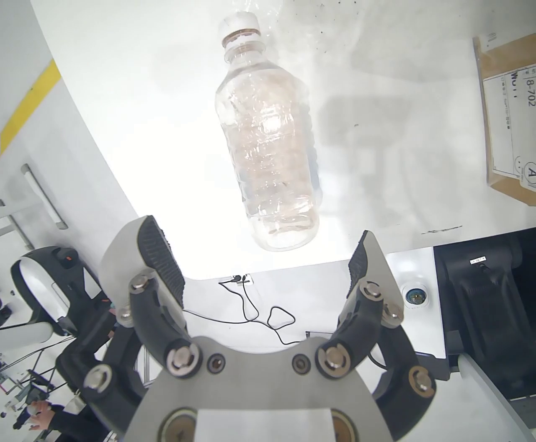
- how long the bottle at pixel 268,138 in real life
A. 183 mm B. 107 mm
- A
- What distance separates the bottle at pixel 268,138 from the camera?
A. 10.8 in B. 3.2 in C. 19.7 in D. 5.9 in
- D
